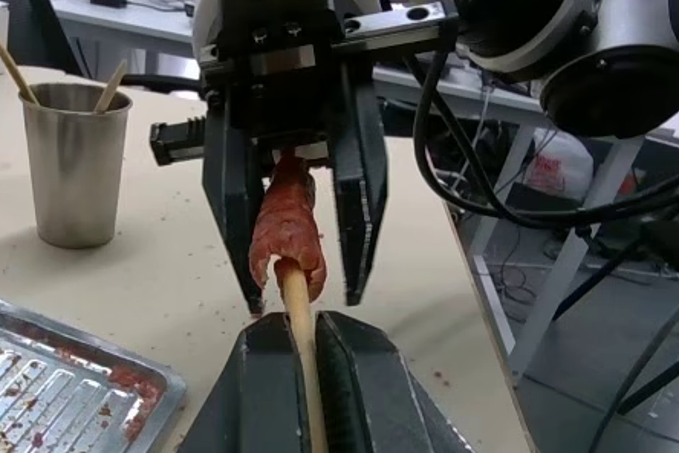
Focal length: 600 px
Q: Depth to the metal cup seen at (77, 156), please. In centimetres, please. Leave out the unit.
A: 34.5
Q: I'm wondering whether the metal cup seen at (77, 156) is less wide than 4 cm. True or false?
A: False.
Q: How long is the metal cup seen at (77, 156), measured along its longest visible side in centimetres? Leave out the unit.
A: 9.8
